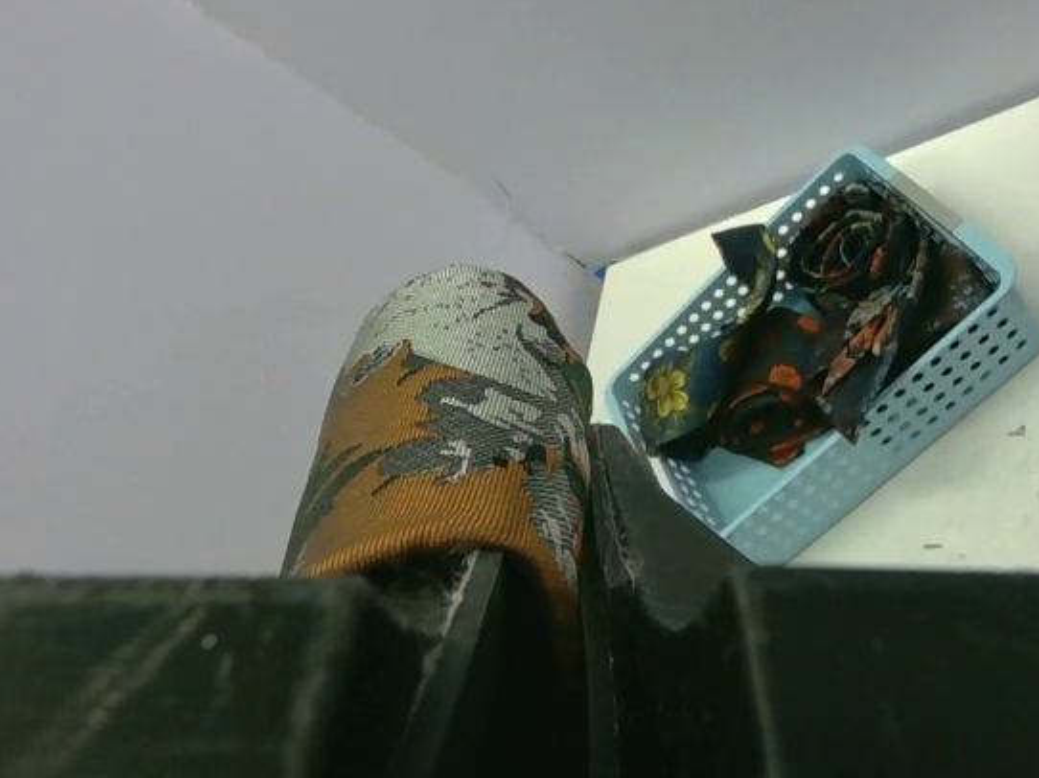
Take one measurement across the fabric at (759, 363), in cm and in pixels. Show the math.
Real size ≈ 24.7 cm
Endpoints: (673, 457), (909, 203)
Size in pixels = sqrt((909 - 673)^2 + (457 - 203)^2) = 347 px
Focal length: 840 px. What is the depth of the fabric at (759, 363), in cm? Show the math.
Distance = focal length * real size / size in pixels = 840 * 24.7 / 347 = 59.8 cm
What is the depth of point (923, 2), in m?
0.610
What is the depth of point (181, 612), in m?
0.033
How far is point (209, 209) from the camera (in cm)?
68.5
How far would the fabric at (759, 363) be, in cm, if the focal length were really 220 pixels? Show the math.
Distance = focal length * real size / size in pixels = 220 * 24.7 / 347 = 15.7 cm
